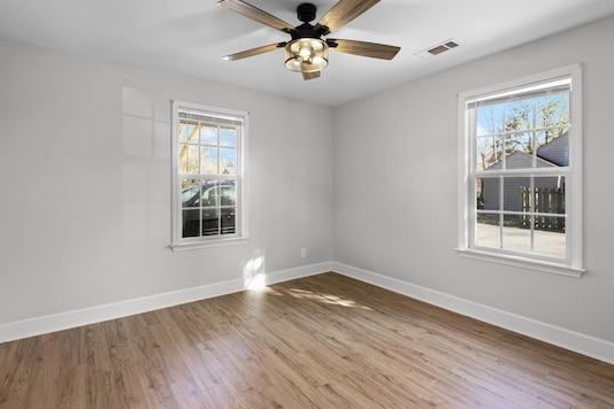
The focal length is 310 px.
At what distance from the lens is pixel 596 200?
8.52ft

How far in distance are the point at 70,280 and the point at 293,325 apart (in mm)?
2193

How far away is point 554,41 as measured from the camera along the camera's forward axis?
2.71 metres

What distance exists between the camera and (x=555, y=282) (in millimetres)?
2808

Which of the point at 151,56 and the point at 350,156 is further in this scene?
the point at 350,156

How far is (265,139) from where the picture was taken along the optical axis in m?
4.23

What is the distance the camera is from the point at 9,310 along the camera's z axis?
2669mm

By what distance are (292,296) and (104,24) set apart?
10.9ft

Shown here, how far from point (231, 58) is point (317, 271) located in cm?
343

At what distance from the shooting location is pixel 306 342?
2768 mm

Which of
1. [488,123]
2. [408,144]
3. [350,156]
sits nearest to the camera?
[488,123]

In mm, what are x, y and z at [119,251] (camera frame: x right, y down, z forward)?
(-1966, 482, 3186)

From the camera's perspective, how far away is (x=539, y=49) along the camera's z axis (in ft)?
9.18

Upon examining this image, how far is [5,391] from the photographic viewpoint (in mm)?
2030

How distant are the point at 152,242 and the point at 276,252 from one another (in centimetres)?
167

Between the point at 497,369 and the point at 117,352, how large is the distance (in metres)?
2.95

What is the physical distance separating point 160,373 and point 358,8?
278cm

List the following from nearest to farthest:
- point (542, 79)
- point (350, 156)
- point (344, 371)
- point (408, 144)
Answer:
point (344, 371) < point (542, 79) < point (408, 144) < point (350, 156)

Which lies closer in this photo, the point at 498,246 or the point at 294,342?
the point at 294,342

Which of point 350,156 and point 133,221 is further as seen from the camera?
point 350,156

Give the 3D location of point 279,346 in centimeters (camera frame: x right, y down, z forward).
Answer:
(-24, 120, 270)

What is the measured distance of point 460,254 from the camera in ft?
11.3

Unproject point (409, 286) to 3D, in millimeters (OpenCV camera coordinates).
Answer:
(1250, 999, 3946)
